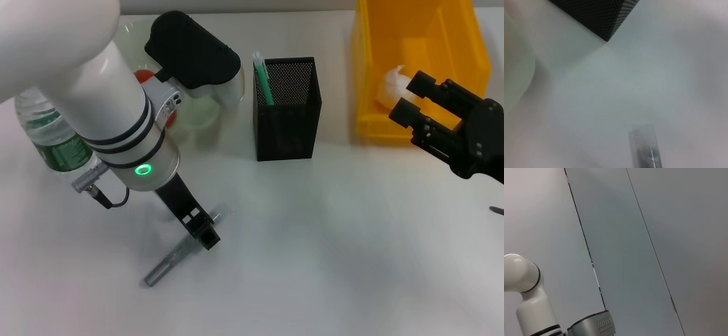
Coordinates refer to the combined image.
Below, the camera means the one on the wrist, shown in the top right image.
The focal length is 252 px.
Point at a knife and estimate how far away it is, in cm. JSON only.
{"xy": [645, 149], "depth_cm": 20.7}
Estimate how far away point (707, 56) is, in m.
0.23
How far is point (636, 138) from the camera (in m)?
0.21
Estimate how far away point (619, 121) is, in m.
0.21
